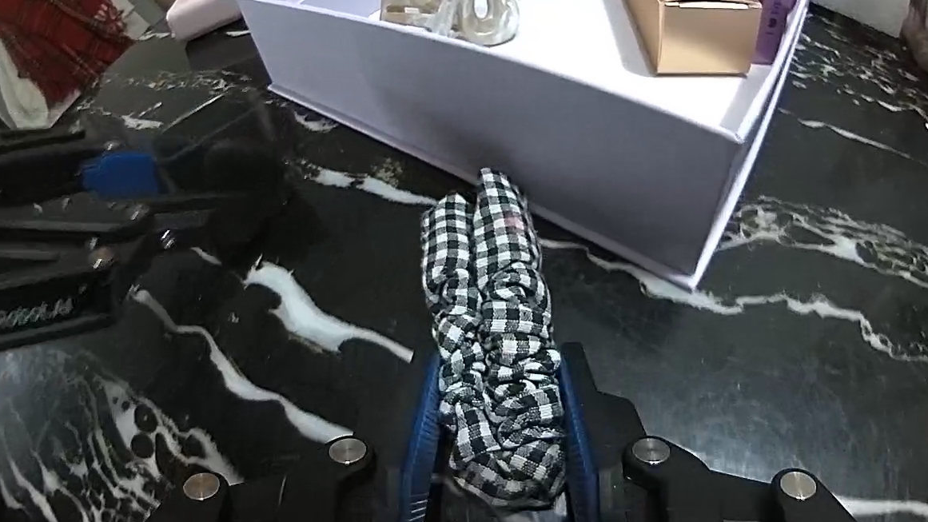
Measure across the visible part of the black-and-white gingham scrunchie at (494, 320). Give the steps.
Physical span ≈ 2.7 cm
Opposite edges: (438, 350), (554, 333)
Span in pixels = √((554 - 438)² + (350 - 333)²) = 117 px
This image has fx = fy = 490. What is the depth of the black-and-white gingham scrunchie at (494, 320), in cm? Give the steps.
Depth = focal length × physical span / span in pixels = 490 × 2.7 / 117 = 11.3 cm
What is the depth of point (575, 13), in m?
0.241
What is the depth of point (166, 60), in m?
0.296
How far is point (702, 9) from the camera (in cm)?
17.2
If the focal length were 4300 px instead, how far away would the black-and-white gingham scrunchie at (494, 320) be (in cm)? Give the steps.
Depth = focal length × physical span / span in pixels = 4300 × 2.7 / 117 = 99.2 cm
